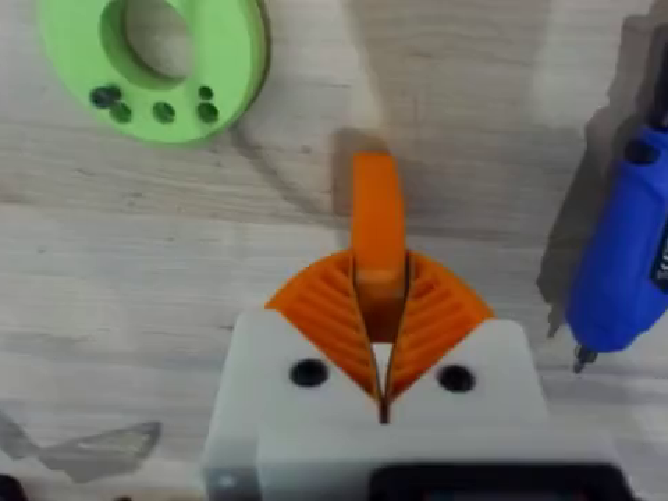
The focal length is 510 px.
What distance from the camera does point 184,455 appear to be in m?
0.386

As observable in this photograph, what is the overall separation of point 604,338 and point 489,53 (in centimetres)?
14.8

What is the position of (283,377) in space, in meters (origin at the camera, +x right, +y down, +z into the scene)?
(-0.014, 0.035, 0.141)

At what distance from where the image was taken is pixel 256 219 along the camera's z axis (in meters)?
0.273

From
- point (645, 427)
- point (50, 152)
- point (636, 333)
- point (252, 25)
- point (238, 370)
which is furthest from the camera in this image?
point (645, 427)

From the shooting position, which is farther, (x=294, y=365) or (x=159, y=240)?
(x=159, y=240)

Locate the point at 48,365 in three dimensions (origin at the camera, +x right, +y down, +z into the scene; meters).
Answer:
(-0.185, 0.075, 0.347)

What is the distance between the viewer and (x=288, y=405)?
0.131 metres

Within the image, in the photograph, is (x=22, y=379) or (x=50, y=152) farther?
(x=22, y=379)

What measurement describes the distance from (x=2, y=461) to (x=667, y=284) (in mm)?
466

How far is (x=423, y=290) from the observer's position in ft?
0.572

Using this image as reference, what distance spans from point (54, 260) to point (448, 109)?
23.2cm

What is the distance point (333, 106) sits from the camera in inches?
9.34

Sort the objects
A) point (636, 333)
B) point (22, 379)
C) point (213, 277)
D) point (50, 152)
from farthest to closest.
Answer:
1. point (22, 379)
2. point (213, 277)
3. point (50, 152)
4. point (636, 333)

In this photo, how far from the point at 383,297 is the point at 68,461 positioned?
337 millimetres

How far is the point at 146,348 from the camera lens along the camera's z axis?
33.1 cm

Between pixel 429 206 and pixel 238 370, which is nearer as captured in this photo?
pixel 238 370

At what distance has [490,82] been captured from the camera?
0.224m

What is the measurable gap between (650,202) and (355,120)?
134 mm

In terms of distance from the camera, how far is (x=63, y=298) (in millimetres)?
315

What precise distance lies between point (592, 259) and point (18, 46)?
0.919ft

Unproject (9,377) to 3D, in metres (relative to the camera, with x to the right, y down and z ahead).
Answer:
(-0.216, 0.085, 0.357)

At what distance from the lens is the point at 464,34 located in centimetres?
21.4
